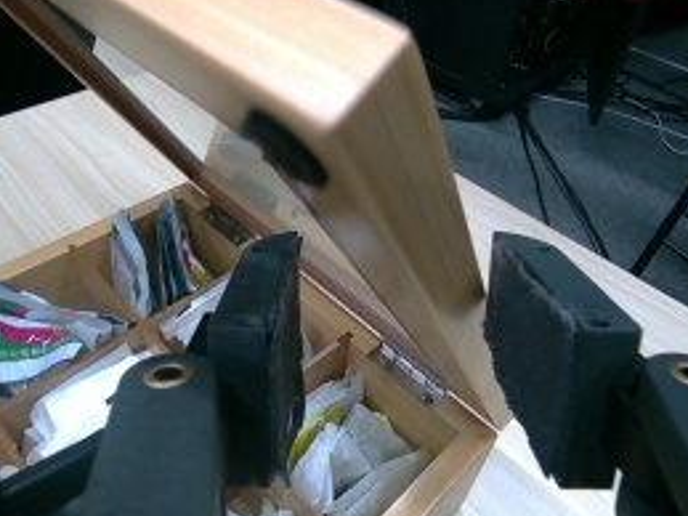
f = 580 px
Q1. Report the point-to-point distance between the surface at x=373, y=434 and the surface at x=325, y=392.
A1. 2.9 cm

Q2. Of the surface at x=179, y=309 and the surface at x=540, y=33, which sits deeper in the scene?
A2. The surface at x=540, y=33

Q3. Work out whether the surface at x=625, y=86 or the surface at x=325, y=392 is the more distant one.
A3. The surface at x=625, y=86

